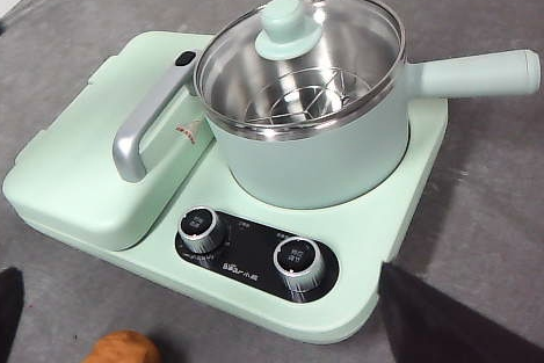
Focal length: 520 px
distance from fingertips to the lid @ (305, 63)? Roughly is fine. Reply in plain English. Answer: The straight-line distance between the gripper tips and the lid @ (305, 63) is 29 centimeters.
